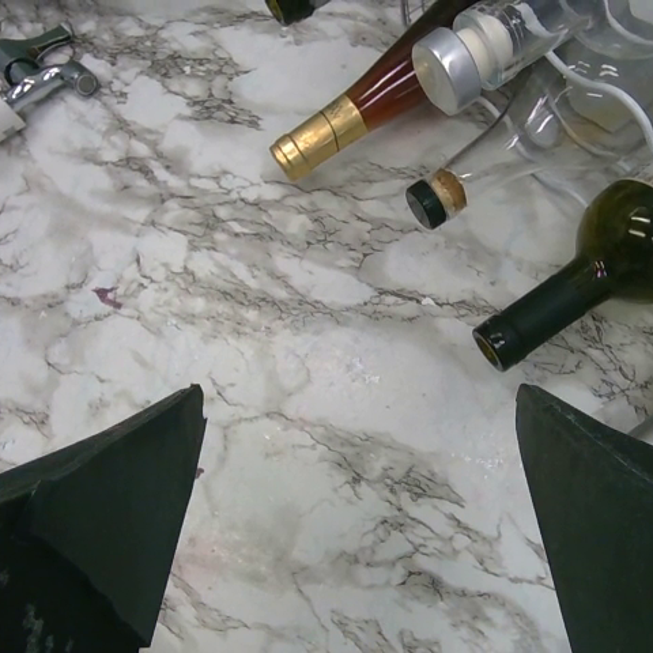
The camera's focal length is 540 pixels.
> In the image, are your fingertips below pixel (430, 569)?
No
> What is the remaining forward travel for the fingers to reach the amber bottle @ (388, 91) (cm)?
26.1
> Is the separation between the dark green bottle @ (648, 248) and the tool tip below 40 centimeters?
Yes
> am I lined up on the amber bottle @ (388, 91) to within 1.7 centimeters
No
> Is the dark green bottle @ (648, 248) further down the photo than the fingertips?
No
